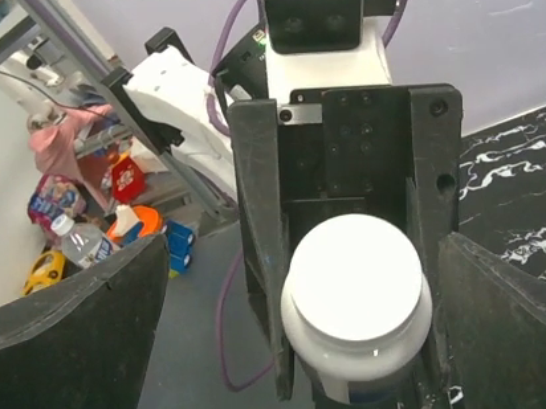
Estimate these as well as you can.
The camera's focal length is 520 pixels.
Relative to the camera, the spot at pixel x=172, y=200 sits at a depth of 42.6 inches.
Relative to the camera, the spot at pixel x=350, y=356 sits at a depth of 6.3 inches.
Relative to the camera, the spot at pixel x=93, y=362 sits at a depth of 4.0 inches.
